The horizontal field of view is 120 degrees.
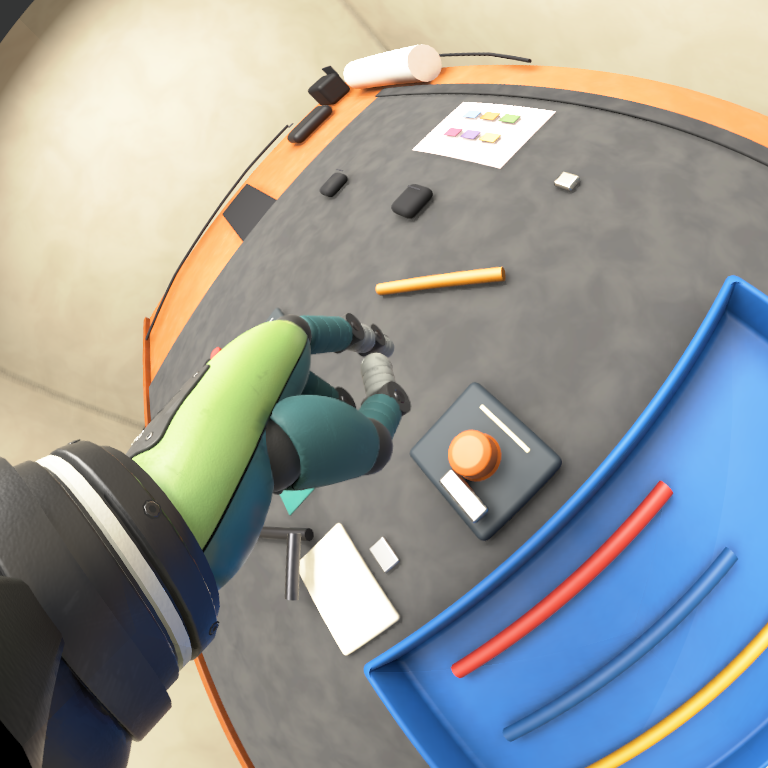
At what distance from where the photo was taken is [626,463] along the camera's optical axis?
24.2 cm

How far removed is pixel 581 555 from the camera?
238mm

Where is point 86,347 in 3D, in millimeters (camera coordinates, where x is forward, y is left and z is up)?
(2071, 2193, 269)

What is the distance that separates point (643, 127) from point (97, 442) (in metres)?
3.206

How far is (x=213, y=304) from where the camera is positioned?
836mm

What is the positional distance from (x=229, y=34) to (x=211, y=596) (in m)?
2.719

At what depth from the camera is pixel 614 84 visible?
0.397 m

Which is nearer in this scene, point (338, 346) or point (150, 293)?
point (338, 346)

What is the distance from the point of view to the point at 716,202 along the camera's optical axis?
247 millimetres

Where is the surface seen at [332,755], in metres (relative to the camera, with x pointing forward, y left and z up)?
(0.275, 0.062, -0.446)

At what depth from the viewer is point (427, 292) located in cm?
43.9

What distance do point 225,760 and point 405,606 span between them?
1.957m

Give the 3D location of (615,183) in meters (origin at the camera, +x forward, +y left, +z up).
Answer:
(0.330, -0.276, 0.239)

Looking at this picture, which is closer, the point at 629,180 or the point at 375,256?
the point at 629,180

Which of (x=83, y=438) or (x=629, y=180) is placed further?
(x=83, y=438)

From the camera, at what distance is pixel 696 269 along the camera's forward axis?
252mm

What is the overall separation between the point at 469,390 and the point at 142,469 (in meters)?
0.310

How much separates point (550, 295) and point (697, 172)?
26.4 cm

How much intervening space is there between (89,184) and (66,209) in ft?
0.720

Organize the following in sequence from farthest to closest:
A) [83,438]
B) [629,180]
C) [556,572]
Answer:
[83,438] > [629,180] > [556,572]

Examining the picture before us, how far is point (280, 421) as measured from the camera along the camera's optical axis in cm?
9.7

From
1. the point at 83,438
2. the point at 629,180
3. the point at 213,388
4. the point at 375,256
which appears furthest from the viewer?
the point at 83,438

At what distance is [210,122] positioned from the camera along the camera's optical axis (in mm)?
1715
